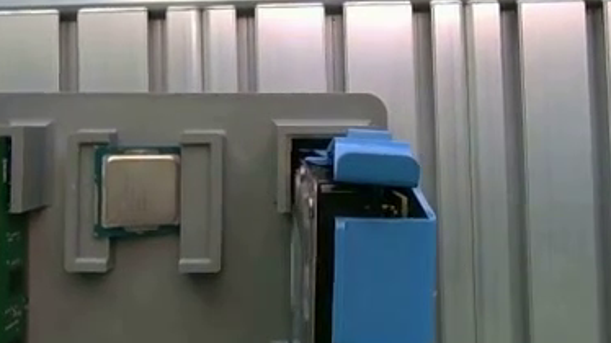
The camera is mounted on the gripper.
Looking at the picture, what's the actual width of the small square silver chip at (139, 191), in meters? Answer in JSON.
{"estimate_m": 0.031}

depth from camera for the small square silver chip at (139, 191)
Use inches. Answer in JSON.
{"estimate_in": 10.5}

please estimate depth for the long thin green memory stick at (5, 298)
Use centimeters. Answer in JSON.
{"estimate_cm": 25.3}

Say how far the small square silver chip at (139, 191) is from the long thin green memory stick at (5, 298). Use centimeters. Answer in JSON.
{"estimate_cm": 6.5}

